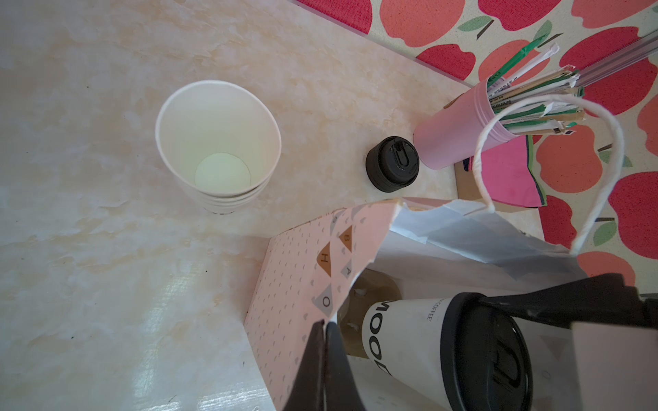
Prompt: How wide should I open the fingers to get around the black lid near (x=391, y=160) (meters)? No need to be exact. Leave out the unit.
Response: 0.09

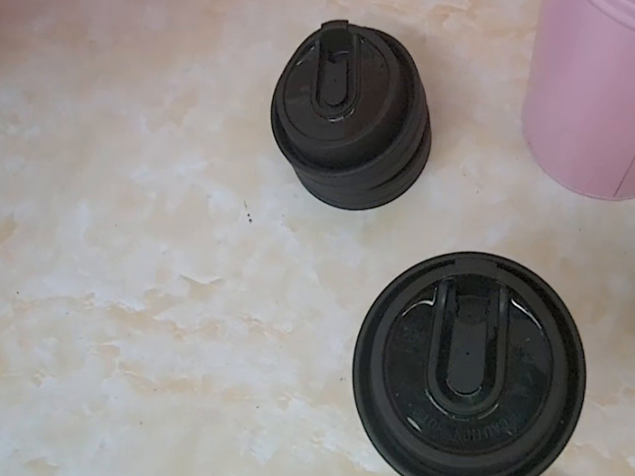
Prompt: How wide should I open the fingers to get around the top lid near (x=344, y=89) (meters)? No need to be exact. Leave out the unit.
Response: 0.07

